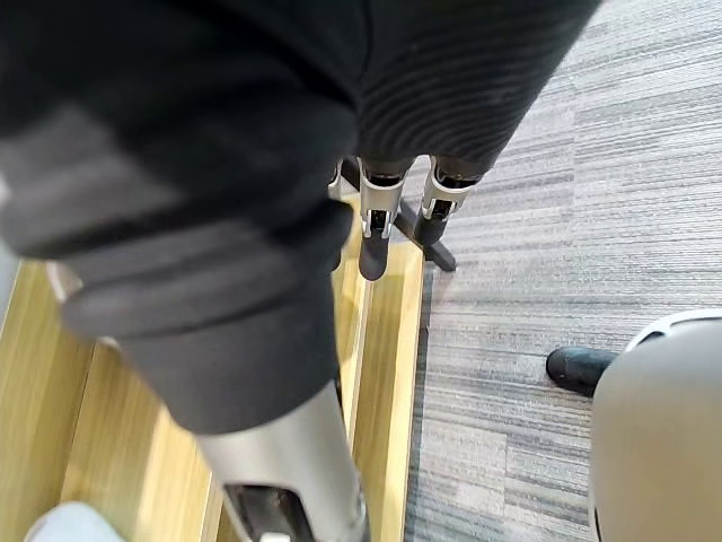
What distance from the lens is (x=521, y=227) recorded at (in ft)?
1.803

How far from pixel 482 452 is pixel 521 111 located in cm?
55.7

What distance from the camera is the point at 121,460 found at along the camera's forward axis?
28.0cm

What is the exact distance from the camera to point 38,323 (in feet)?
0.980

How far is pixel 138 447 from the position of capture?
0.270 m

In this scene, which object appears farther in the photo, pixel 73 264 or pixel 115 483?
pixel 115 483

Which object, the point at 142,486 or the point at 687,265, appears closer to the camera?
the point at 142,486

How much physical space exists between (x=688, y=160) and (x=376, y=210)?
563 mm

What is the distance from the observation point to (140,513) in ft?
0.829

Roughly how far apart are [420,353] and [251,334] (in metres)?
0.578

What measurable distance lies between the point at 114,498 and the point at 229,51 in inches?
14.07

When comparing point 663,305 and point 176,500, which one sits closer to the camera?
point 176,500

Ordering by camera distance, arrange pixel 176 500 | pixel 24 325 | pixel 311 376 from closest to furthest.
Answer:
pixel 311 376 → pixel 176 500 → pixel 24 325

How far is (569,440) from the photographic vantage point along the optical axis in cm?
46.6

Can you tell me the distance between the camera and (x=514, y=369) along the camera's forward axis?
517 mm

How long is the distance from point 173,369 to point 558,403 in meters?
0.557

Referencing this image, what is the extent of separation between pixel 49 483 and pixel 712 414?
46.0cm

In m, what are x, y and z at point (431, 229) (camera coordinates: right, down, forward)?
(0.040, -0.028, 0.170)

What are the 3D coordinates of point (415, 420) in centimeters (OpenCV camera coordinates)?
(11.0, 23.2, 58.3)

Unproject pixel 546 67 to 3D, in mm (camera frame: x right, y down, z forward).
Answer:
(35, -40, 61)

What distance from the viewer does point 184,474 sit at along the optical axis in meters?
0.236

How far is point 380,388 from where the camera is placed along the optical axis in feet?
1.674

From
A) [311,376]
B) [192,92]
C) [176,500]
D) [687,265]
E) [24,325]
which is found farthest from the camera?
[687,265]
